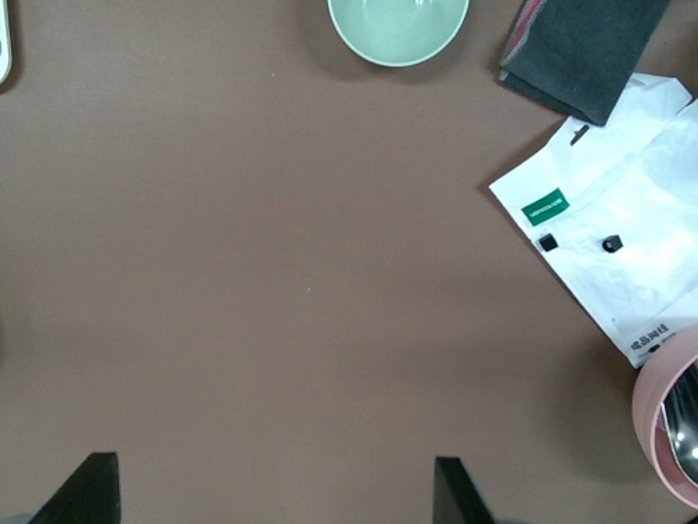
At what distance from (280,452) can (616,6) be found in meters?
0.558

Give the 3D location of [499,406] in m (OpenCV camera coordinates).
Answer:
(0.167, 0.161, 0.602)

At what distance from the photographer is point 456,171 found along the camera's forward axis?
1.784 ft

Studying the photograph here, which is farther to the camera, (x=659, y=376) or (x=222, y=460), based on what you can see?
(x=222, y=460)

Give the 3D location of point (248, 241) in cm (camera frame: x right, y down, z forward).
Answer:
(-10.3, -2.0, 54.5)

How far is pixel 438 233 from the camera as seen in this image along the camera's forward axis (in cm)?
55.6

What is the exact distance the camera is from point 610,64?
511 millimetres

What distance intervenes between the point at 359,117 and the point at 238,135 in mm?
119

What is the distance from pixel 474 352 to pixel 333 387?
0.518ft

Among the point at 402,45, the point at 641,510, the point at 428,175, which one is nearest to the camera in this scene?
the point at 402,45

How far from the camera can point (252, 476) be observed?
60.3 cm

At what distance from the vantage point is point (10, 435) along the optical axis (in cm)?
57.5

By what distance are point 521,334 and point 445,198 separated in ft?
0.561

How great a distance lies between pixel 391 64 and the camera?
490mm

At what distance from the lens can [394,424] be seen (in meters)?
0.599

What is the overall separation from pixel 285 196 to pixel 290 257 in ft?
0.205

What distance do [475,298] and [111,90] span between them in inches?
16.58

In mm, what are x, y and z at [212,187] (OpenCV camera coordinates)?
(-137, -74, 531)

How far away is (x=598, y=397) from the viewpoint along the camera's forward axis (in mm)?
608

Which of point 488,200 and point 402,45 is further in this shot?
point 488,200

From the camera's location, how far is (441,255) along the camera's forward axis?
22.09 inches

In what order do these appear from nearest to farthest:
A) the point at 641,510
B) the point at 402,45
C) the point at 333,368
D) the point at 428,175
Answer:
the point at 402,45
the point at 428,175
the point at 333,368
the point at 641,510
